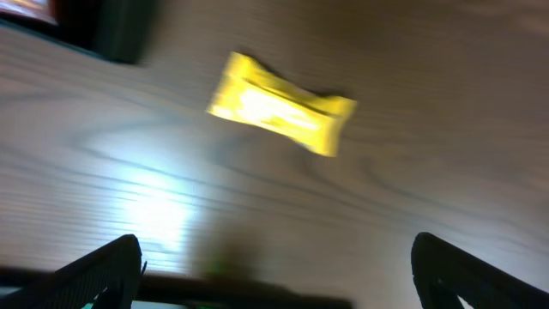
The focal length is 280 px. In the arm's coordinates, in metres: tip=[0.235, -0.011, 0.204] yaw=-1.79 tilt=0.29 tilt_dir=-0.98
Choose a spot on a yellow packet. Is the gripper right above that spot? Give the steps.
Yellow packet: at (258, 99)
Spot straight below the gripper: (233, 142)
Error right in the image ≈ 0.024 m
Error up in the image ≈ 0.046 m
Image right, in the arm's axes = (cos(yaw), sin(yaw)) = (cos(-1.79), sin(-1.79)) = (-0.217, -0.976)
Image up, in the arm's axes = (-sin(yaw), cos(yaw)) = (0.976, -0.217)
Move = error right * image right + error up * image up = 0.024 * (-0.217, -0.976) + 0.046 * (0.976, -0.217) = (0.040, -0.033) m
Target = tip + move = (0.235, -0.011) + (0.040, -0.033) = (0.275, -0.044) m
Distance to move = sqrt(0.040^2 + (-0.033)^2) = 0.052 m
Lined up (within 0.02 m)? 0.052 >= 0.02, so no
